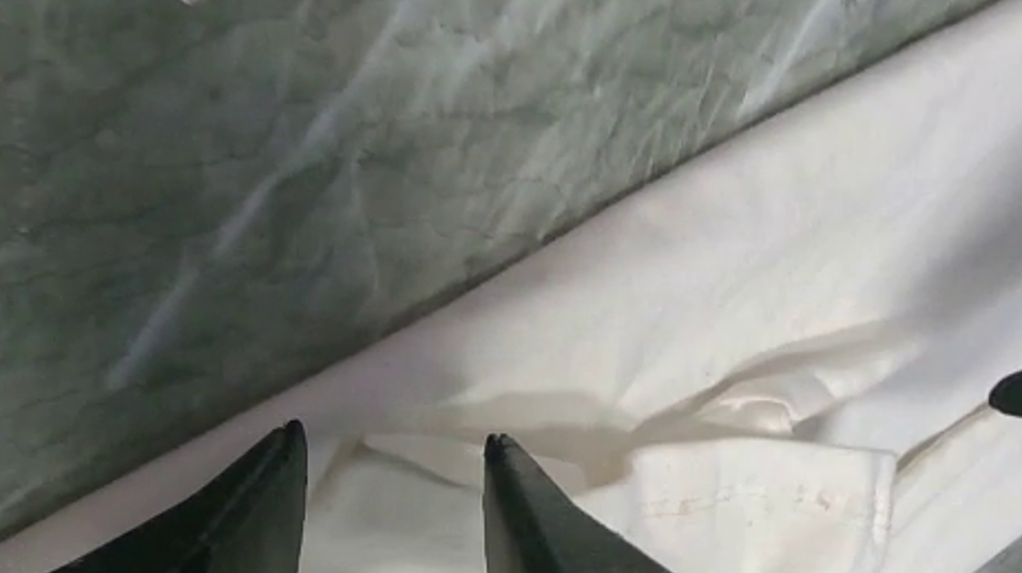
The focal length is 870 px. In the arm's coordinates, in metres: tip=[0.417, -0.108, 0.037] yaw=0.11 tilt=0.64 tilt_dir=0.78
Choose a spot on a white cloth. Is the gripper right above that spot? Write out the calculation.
White cloth: pixel (753, 359)
Where the gripper would land: (346, 398)
Error right in the picture: about 0.114 m
Error up in the picture: about -0.022 m (measured in the arm's xy plane; from this camera angle, the point appears above the landing spot)
Picture right, in the arm's axes = (cos(yaw), sin(yaw)) = (cos(0.11), sin(0.11)) = (0.994, 0.110)
Picture up, in the arm's axes = (-sin(yaw), cos(yaw)) = (-0.110, 0.994)
Move = error right * picture right + error up * picture up = 0.114 * (0.994, 0.110) + (-0.022) * (-0.110, 0.994) = (0.116, -0.009) m
Target = tip + move = (0.417, -0.108) + (0.116, -0.009) = (0.533, -0.117) m
Length of the move = sqrt(0.116^2 + (-0.009)^2) = 0.116 m
Lined up (within 0.02 m)? 0.116 >= 0.02, so no
